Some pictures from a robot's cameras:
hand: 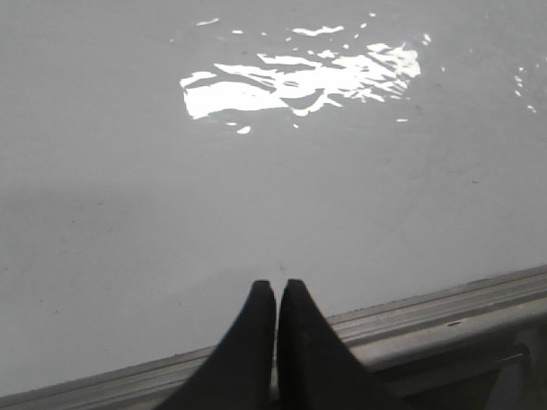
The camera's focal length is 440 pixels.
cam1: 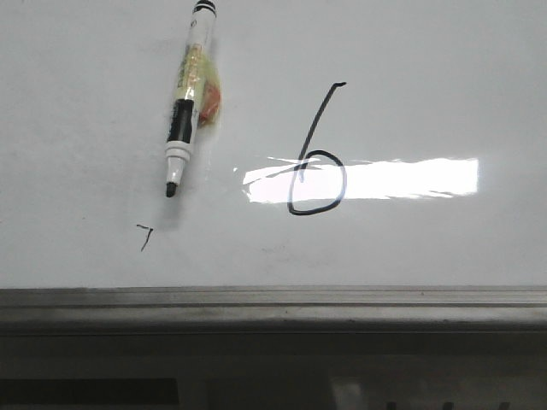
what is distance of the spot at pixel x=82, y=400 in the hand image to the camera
roughly 14.5 cm
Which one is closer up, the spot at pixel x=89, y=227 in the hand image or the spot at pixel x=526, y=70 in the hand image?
the spot at pixel x=89, y=227 in the hand image
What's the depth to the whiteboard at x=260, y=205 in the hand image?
roughly 18.4 cm
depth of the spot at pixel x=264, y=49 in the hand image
roughly 19.4 cm
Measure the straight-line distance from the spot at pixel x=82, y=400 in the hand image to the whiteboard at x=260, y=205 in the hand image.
roughly 9.2 cm
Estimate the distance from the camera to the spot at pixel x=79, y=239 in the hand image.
roughly 17.3 cm
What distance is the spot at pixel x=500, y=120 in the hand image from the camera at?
roughly 20.4 cm
